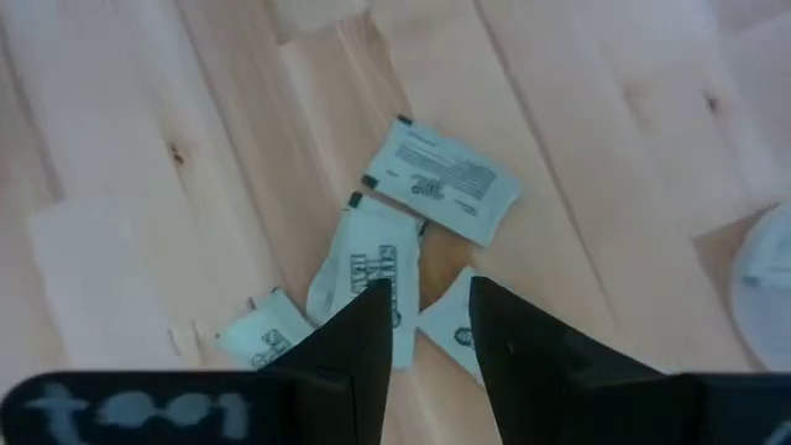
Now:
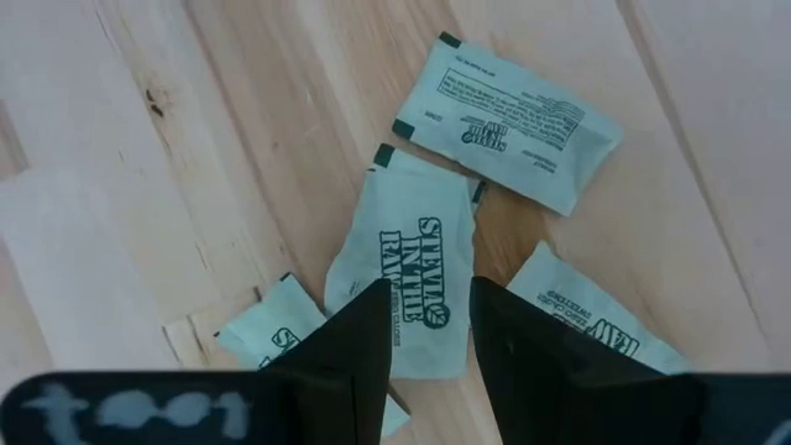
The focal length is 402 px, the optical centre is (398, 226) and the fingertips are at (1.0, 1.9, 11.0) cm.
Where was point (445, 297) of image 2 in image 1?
[398, 304]
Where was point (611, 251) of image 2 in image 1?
[516, 272]
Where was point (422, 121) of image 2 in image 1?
[383, 177]
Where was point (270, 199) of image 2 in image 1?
[266, 231]
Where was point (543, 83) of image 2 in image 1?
[468, 152]
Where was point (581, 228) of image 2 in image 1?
[496, 255]
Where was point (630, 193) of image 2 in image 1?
[528, 231]
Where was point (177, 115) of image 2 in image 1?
[195, 163]
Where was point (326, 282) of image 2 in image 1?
[308, 294]
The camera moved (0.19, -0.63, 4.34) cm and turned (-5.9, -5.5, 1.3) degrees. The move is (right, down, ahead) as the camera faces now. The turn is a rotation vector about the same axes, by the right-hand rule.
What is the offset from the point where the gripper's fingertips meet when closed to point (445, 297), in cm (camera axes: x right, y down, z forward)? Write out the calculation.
Match in image 1: (398, 304)
Lens distortion: small
Corrected for the turn = (398, 304) rotated by (5.9, 5.5, -1.3) degrees = (438, 262)
Shift in y = 262 - 297 = -35 px
Pixels from centre = 262 - 226 = 36 px
Depth = (focal length * move down - pixels from centre * move ahead) / shift = (402 * (-0.63) - 36 * 4.34) / (-35) = (-253.26 - 156.24) / (-35) = -409.5 / (-35) = 11.7 cm
Right of the camera = (x - centre x) * depth / focal length = (445 - 398) * 11.7 / 402 = 1.4 cm
Down from the camera = (y - centre y) * depth / focal length = (297 - 226) * 11.7 / 402 = 2.1 cm
Offset = (right, down, depth) - fingertips = (1.4, 2.1, 11.7) - (1.0, 1.9, 11.0) = (0.4, 0.2, 0.7) cm
Would closing now pinch that exact spot? maybe
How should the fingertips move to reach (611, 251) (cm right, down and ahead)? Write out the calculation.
Match in image 1: (516, 272)
Lens distortion: small
Corrected for the turn = (516, 272) rotated by (5.9, 5.5, -1.3) degrees = (559, 228)
Shift in x = 559 - 611 = -52 px
Pixels from centre = 559 - 398 = 161 px
Depth = (focal length * move right - pixels from centre * move ahead) / shift = (402 * 0.19 - 161 * 4.34) / (-52) = (76.38 - 698.74) / (-52) = -622.36 / (-52) = 12.0 cm
Right of the camera = (x - centre x) * depth / focal length = (611 - 398) * 12.0 / 402 = 6.4 cm
Down from the camera = (y - centre y) * depth / focal length = (251 - 226) * 12.0 / 402 = 0.7 cm
Offset = (right, down, depth) - fingertips = (6.4, 0.7, 12.0) - (1.0, 1.9, 11.0) = (5.4, -1.2, 1.0) cm
Would closing now pinch that exact spot? no
